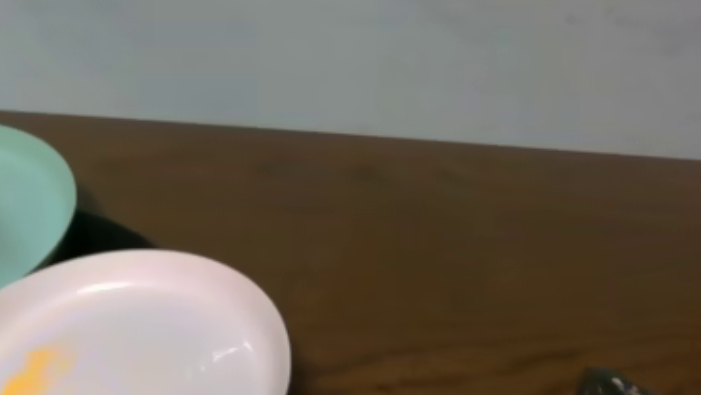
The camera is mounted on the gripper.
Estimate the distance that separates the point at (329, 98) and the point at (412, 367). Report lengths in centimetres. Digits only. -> 32.2
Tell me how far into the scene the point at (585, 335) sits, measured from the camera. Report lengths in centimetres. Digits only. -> 40.1
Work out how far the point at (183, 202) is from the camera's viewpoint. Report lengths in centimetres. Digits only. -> 46.6
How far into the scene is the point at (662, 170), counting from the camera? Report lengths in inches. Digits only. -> 25.7
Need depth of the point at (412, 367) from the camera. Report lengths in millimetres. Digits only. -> 350
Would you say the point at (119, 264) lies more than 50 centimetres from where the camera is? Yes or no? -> no
